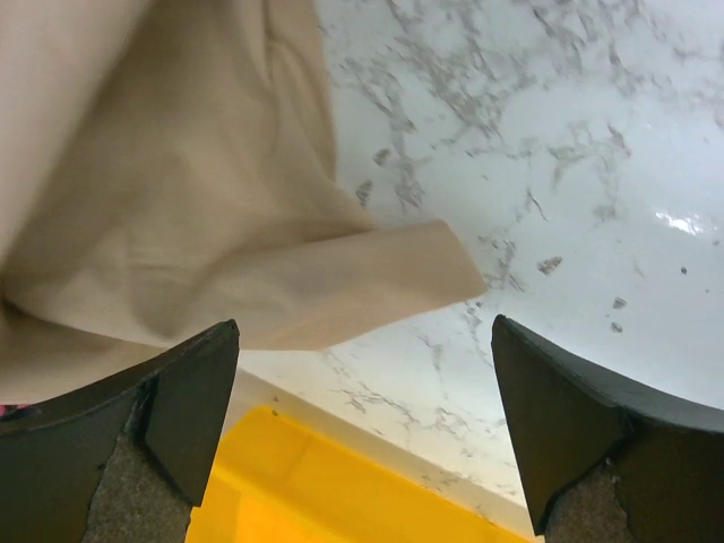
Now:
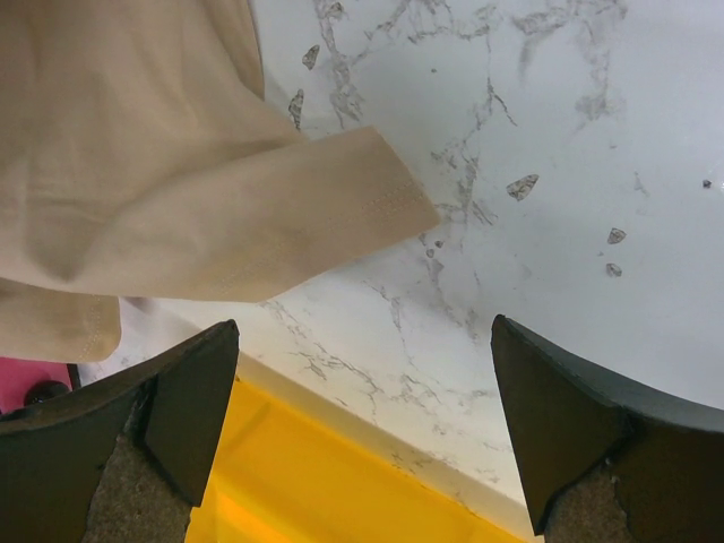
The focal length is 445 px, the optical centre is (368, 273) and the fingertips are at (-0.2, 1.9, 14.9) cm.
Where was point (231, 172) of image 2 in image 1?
[314, 247]
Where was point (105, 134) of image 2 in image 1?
[188, 207]
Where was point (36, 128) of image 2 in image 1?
[129, 201]
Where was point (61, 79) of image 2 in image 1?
[153, 161]
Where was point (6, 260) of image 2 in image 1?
[110, 320]
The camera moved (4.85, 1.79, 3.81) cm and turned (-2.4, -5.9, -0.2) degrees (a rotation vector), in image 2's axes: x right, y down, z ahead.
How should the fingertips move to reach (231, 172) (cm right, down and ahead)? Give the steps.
Same point in image 1: (314, 247)
Lens distortion: small
Without the rotation = (314, 247) rotated by (2.4, 5.9, 0.2) degrees = (360, 228)
Shift in x = 360 - 231 = 129 px
Pixels from centre = 360 - 368 = -8 px
Depth = (focal length × move right - pixels from centre × move ahead) / shift = (445 × 4.85 - (-8) × 3.81) / 129 = (2158.25 - (-30.48)) / 129 = 2188.73 / 129 = 17.0 cm
Right of the camera = (x - centre x) × depth / focal length = (231 - 368) × 17.0 / 445 = -5.2 cm
Down from the camera = (y - centre y) × depth / focal length = (172 - 273) × 17.0 / 445 = -3.9 cm
Offset = (right, down, depth) - fingertips = (-5.2, -3.9, 17.0) - (-0.2, 1.9, 14.9) = (-5.0, -5.8, 2.1) cm
If I closed now, would that point be between the fingertips? no
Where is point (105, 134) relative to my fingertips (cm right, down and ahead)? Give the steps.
Same point in image 1: (188, 207)
Lens distortion: small
Without the rotation = (188, 207) rotated by (2.4, 5.9, 0.2) degrees = (239, 190)
Shift in x = 239 - 105 = 134 px
Pixels from centre = 239 - 368 = -129 px
Depth = (focal length × move right - pixels from centre × move ahead) / shift = (445 × 4.85 - (-129) × 3.81) / 134 = (2158.25 - (-491.49)) / 134 = 2649.74 / 134 = 19.8 cm
Right of the camera ≈ -11.8 cm
Down from the camera ≈ -6.3 cm
Offset = (right, down, depth) - fingertips = (-11.8, -6.3, 19.8) - (-0.2, 1.9, 14.9) = (-11.6, -8.2, 4.9) cm
If I closed now, would that point be between the fingertips? no
